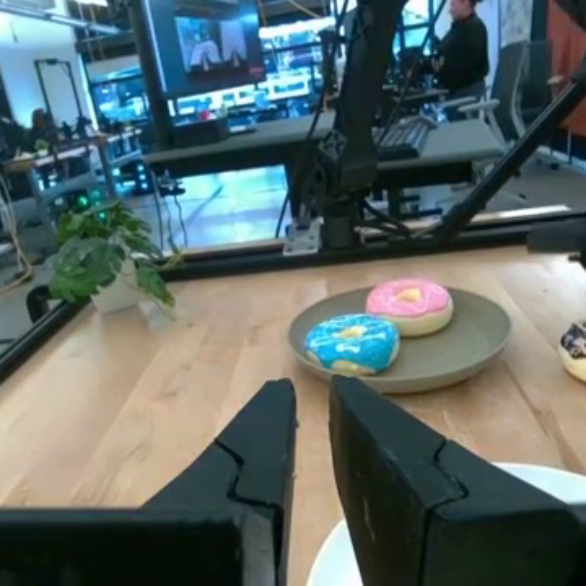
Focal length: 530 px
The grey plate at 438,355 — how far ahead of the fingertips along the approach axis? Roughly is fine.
Roughly 315 millimetres
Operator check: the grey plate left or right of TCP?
Right
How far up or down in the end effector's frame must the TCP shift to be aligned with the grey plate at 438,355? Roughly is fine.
Down by 146 millimetres
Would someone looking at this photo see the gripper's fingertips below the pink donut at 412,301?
Yes
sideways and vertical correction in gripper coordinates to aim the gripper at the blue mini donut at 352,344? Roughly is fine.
Right by 69 millimetres, then down by 131 millimetres
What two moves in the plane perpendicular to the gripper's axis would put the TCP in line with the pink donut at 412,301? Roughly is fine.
Right by 134 millimetres, then down by 116 millimetres
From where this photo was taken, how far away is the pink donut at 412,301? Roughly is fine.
Roughly 493 millimetres
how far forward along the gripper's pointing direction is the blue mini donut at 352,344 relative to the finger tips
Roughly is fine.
Roughly 305 millimetres
